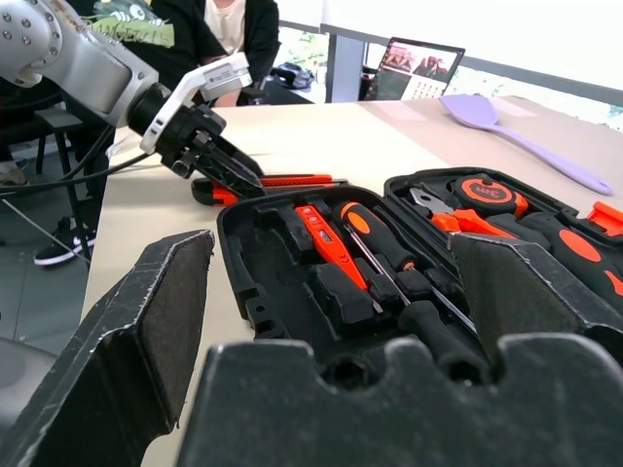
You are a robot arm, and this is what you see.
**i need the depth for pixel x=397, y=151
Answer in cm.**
48.3 cm

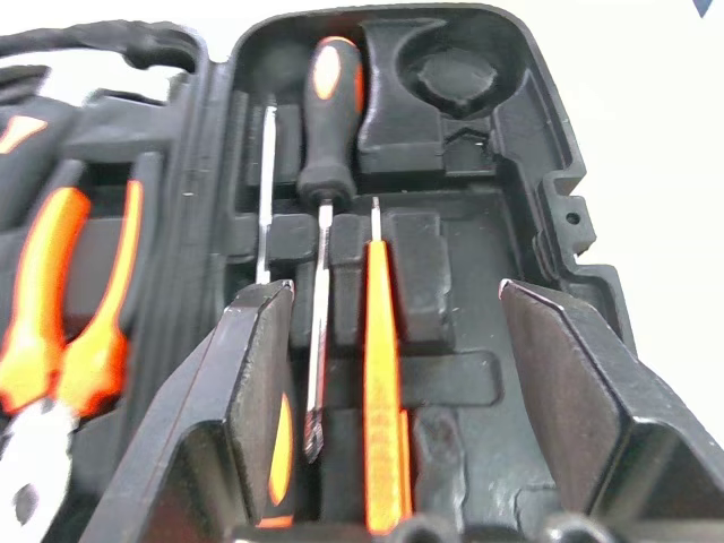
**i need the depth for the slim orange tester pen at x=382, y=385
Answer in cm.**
13.8 cm

